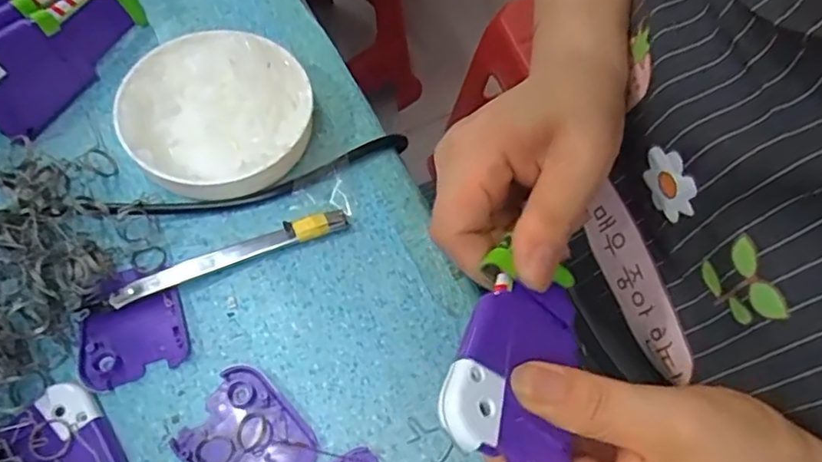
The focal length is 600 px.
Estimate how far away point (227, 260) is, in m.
0.318
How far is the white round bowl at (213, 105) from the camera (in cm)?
34.5
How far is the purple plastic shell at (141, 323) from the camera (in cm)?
30.8
